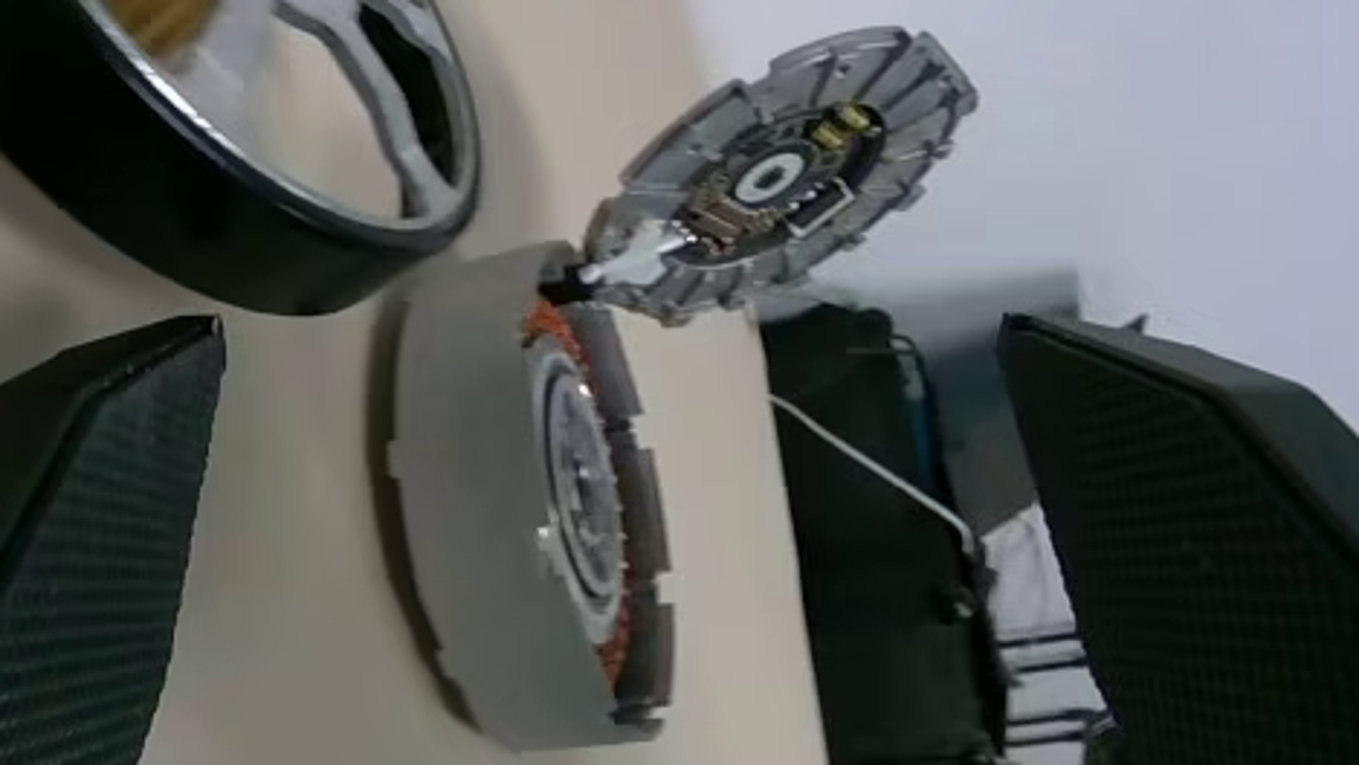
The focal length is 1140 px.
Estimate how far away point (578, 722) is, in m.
0.191
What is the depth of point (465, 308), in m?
0.199
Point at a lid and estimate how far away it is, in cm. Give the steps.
Position in the image: (783, 166)
Endpoints: (595, 288), (952, 62)
Apparent span = √((952 - 595)² + (288 - 62)²) = 423 px
Physical span ≈ 8.9 cm
Distance = focal length · physical span / apparent span = 1140 · 8.9 / 423 = 24.0 cm
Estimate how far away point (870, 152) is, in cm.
26.0
